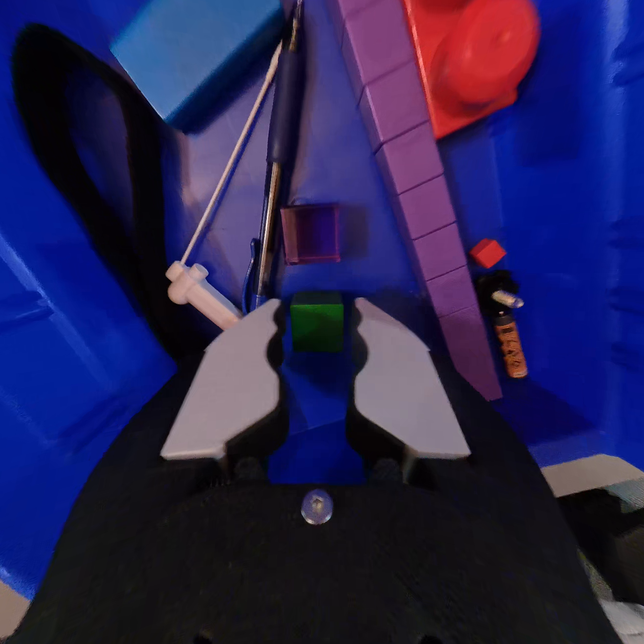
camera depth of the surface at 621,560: 20 centimetres
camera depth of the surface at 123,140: 12 centimetres
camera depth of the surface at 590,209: 9 centimetres
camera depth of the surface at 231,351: 9 centimetres
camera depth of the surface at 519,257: 13 centimetres
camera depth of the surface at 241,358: 9 centimetres
